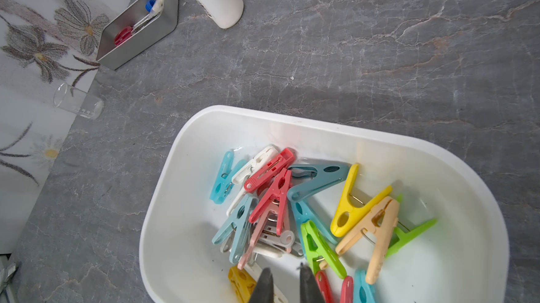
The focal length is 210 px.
The white storage box at pixel (440, 285) is located 123 millimeters from the end effector's fingertips.
To bring the tool in line with the yellow clothespin at pixel (350, 214), nudge it right.
